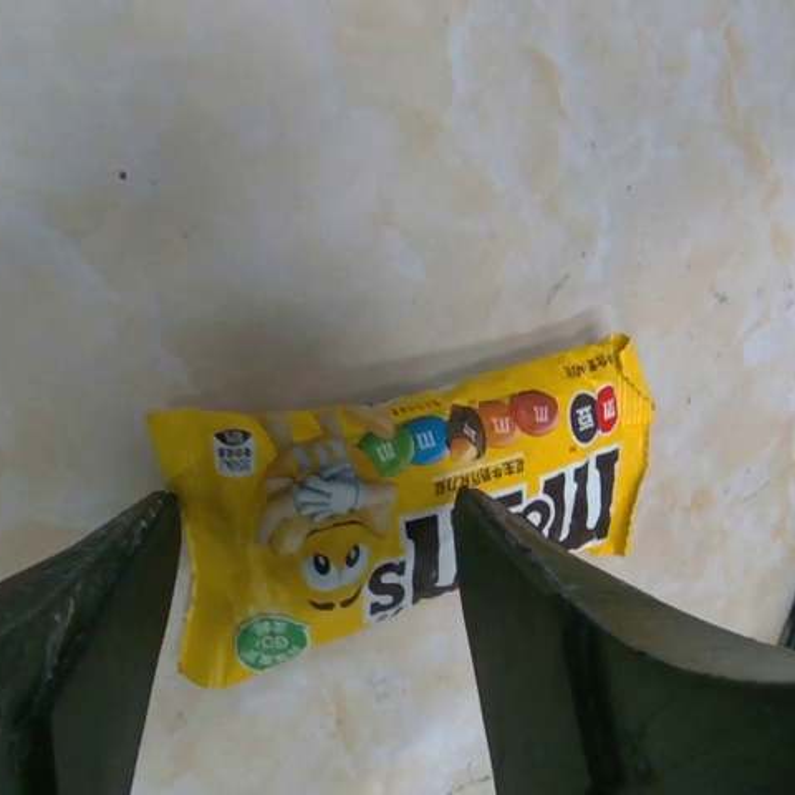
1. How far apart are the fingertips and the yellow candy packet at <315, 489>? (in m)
0.010 metres.
